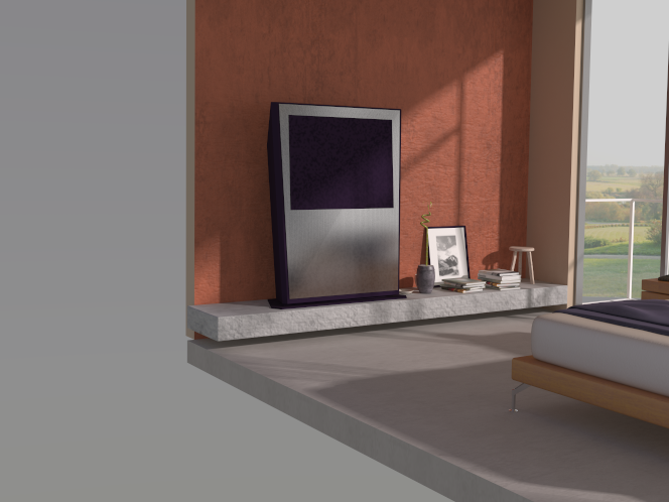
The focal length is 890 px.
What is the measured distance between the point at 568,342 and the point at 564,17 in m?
4.47

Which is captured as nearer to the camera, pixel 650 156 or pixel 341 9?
pixel 341 9

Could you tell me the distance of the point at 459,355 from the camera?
21.6 ft

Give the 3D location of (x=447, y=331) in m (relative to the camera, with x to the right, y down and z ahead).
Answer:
(0.95, 0.67, 7.50)

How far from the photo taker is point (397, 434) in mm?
4673

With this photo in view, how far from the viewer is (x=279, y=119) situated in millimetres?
6844

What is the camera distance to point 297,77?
24.0 ft

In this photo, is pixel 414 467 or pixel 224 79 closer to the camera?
pixel 414 467

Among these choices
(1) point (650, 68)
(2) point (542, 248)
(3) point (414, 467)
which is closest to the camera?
(3) point (414, 467)

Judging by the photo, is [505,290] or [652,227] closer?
[505,290]

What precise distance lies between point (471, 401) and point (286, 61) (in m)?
3.34

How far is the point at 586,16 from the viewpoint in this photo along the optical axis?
8.13m

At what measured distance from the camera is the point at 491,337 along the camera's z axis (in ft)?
23.8

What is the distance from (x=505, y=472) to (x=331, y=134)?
3.63 metres

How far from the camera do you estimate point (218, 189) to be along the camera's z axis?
707 centimetres

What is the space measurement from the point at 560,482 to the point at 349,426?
4.58 ft

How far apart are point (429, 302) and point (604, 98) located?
61.2 ft

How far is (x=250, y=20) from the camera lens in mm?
7067

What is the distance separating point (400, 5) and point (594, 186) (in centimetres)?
1810

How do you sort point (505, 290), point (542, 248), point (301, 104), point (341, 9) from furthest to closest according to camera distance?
point (542, 248), point (505, 290), point (341, 9), point (301, 104)

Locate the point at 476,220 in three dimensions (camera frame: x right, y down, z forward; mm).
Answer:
(1349, -293, 8450)

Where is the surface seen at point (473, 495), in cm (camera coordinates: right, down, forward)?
(64, 112, 411)

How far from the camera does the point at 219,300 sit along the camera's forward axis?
7.16 meters
